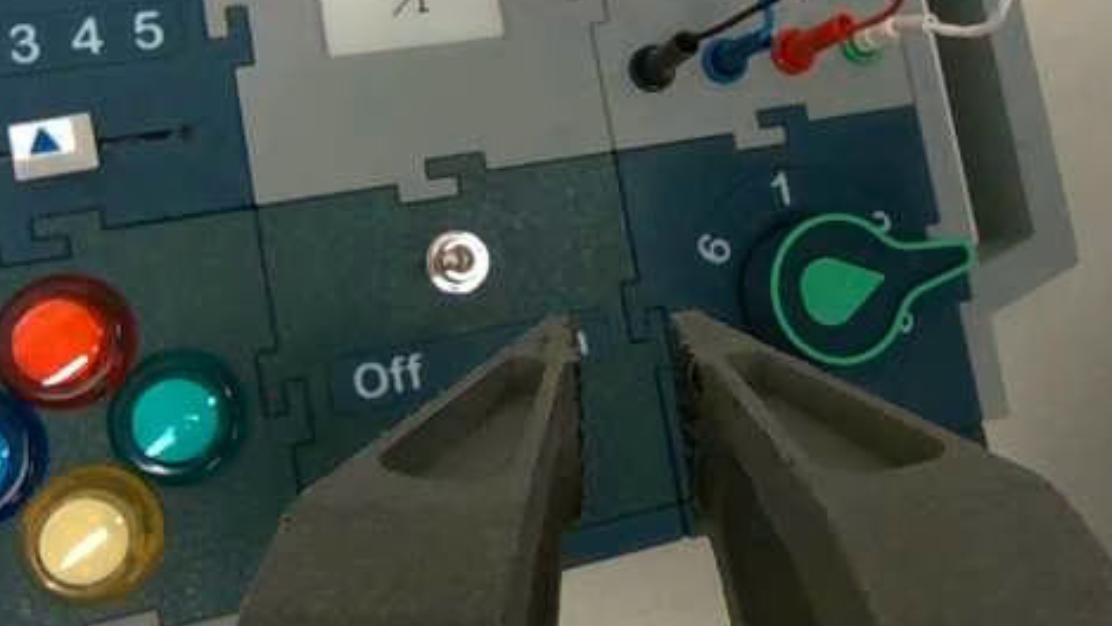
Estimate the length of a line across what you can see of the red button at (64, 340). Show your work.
True size ~ 3.1 cm
Opposite edges: (64, 276), (64, 404)
Size in pixels = 404 - 276 = 128 px
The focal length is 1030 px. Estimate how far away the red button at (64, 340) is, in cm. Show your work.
Depth = focal length * true size / size in pixels = 1030 * 3.1 / 128 = 24.9 cm
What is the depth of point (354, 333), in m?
0.269
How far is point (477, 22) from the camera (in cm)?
28.8
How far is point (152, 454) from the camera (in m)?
0.245
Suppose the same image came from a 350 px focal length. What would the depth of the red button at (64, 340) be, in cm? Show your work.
Depth = focal length * true size / size in pixels = 350 * 3.1 / 128 = 8.5 cm
